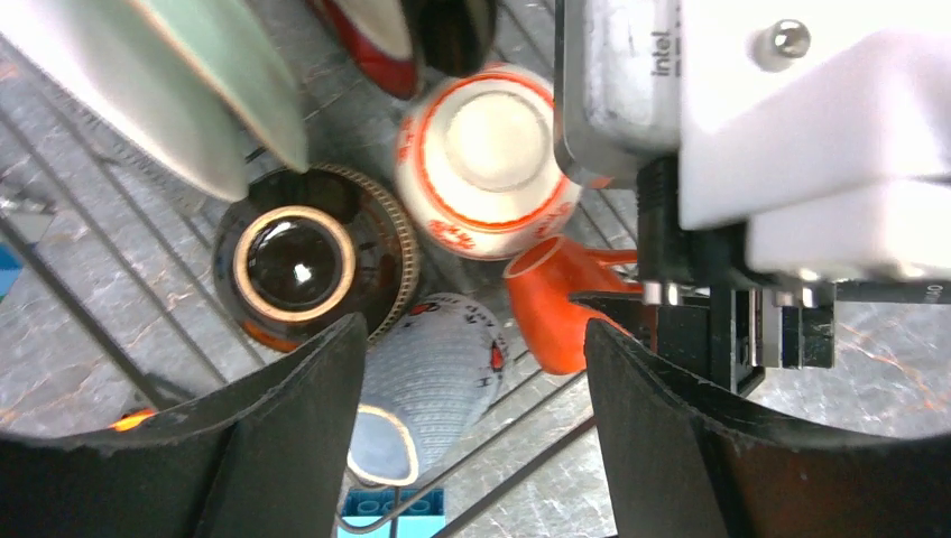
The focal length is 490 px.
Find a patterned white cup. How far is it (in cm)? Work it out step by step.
Pixel: (437, 361)
Edge pixels: (375, 345), (463, 432)
Apparent span = √((463 - 375)² + (432 - 345)²) = 124 px
Real span ≈ 5.8 cm
Distance = focal length × real span / apparent span = 490 × 5.8 / 124 = 22.9 cm
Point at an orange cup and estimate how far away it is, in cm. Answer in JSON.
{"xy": [560, 268], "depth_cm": 24.2}
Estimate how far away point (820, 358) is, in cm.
10.8
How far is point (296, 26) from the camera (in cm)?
29.7
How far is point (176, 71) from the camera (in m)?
0.150
